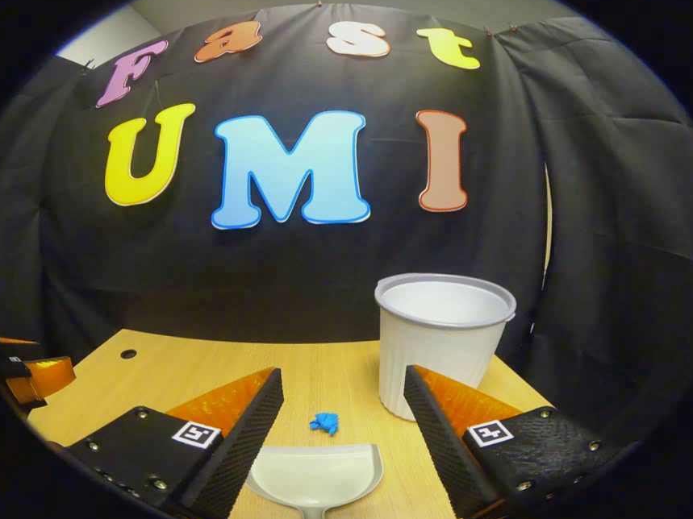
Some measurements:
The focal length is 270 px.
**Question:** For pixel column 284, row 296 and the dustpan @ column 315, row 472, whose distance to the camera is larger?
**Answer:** pixel column 284, row 296

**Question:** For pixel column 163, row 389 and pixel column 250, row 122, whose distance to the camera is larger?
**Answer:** pixel column 250, row 122

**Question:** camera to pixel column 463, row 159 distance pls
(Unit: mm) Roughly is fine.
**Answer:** 468mm

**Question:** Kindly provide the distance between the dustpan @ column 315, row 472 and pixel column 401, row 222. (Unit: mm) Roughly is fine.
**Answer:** 467mm

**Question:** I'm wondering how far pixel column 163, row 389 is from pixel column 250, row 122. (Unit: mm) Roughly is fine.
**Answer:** 573mm

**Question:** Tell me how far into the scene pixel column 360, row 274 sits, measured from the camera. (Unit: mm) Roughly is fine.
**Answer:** 497mm

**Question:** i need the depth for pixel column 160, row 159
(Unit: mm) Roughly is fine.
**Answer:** 416mm

